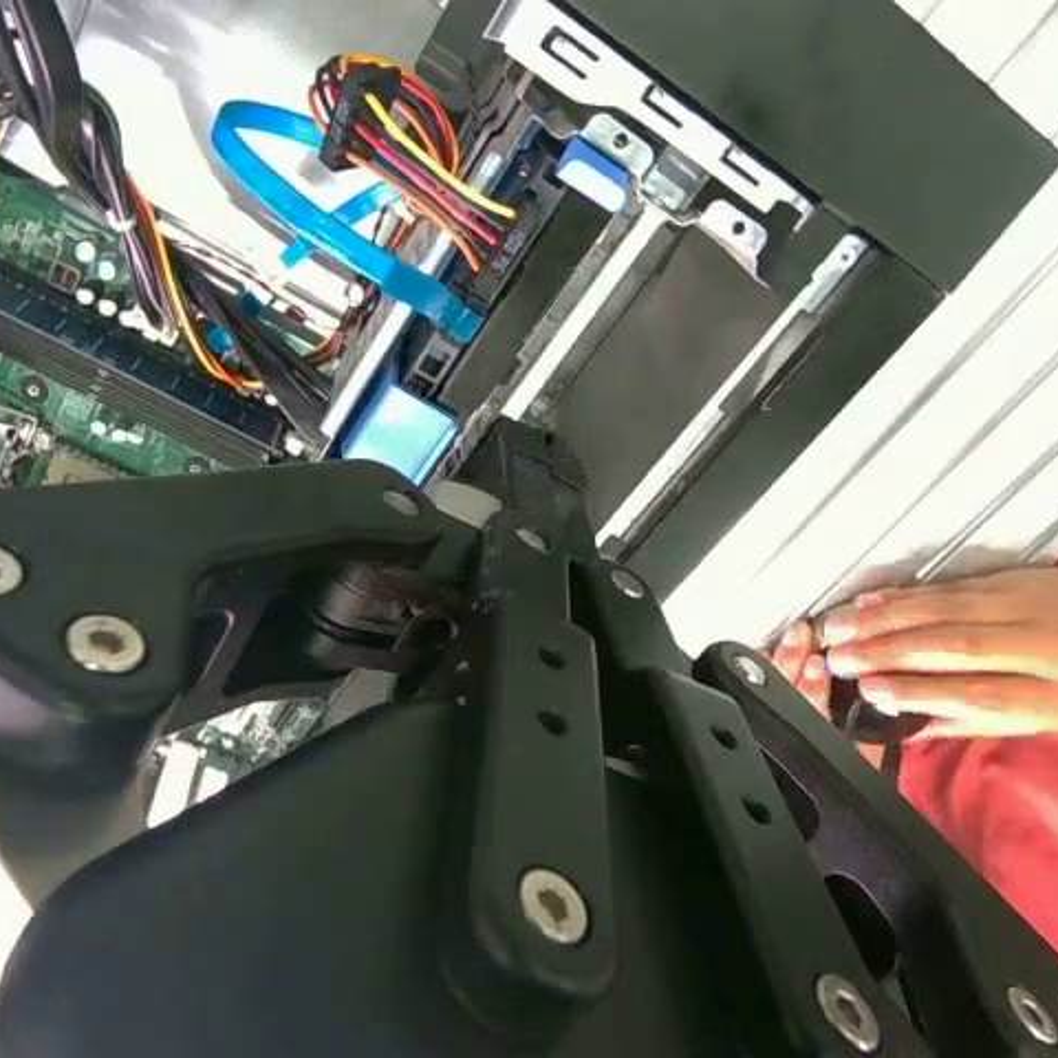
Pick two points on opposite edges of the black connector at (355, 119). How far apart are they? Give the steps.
Actual size ≈ 2.6 cm
Edges: (334, 171), (379, 65)
Size in pixels = √((379 - 334)² + (171 - 65)²) = 115 px
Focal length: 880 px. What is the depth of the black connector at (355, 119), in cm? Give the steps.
Distance from the camera = focal length · actual size / size in pixels = 880 · 2.6 / 115 = 19.9 cm
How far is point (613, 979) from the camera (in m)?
0.07
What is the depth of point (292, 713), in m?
0.48
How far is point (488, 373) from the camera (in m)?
0.23
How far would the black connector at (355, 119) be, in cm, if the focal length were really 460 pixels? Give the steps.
Distance from the camera = focal length · actual size / size in pixels = 460 · 2.6 / 115 = 10.4 cm
